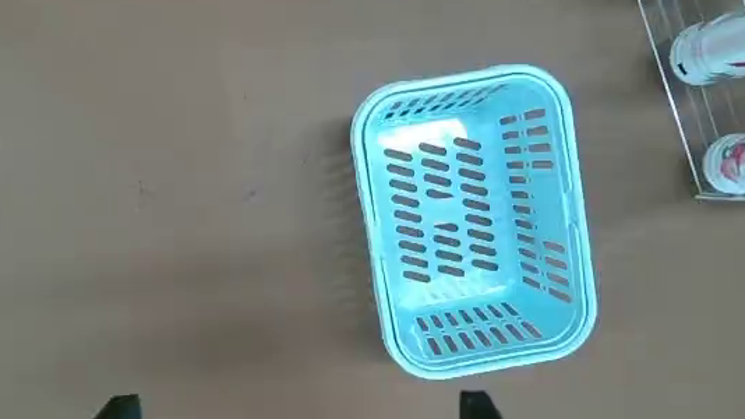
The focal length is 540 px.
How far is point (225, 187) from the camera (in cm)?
63.2
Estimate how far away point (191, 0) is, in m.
0.616
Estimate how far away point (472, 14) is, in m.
0.626
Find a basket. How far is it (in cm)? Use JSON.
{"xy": [362, 192], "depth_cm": 48.6}
